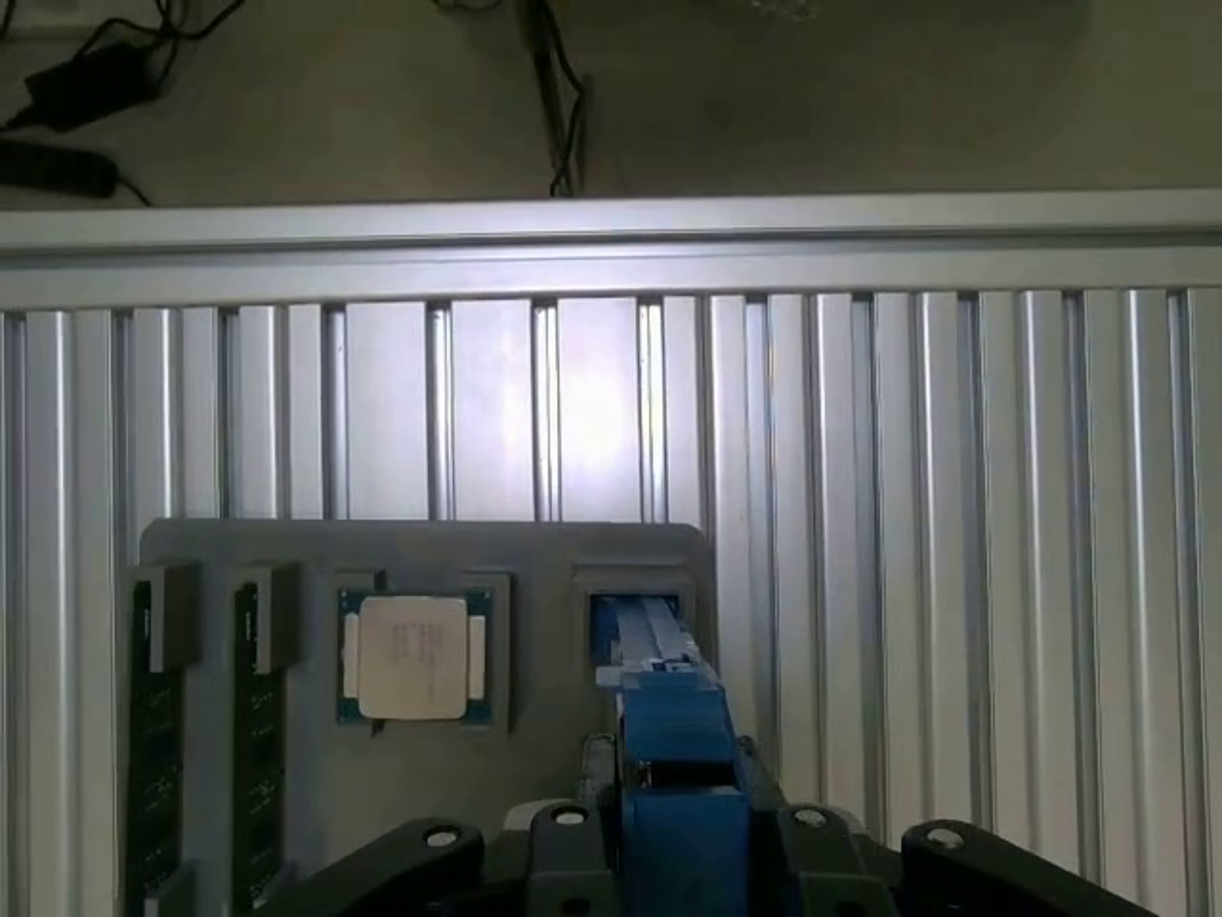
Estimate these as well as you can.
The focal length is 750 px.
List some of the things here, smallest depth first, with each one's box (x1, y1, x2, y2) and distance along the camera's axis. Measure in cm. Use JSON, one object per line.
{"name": "green RAM module", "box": [231, 583, 286, 913], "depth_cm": 25.4}
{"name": "green RAM module", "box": [122, 581, 183, 917], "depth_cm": 25.4}
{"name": "gray plastic tray", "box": [141, 520, 716, 915], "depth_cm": 26.8}
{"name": "black power adapter", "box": [8, 42, 158, 132], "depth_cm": 112.0}

